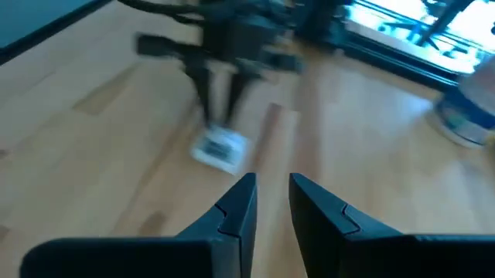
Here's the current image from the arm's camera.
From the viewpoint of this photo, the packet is twelve inches away.
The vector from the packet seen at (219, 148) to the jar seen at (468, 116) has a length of fifteen inches.
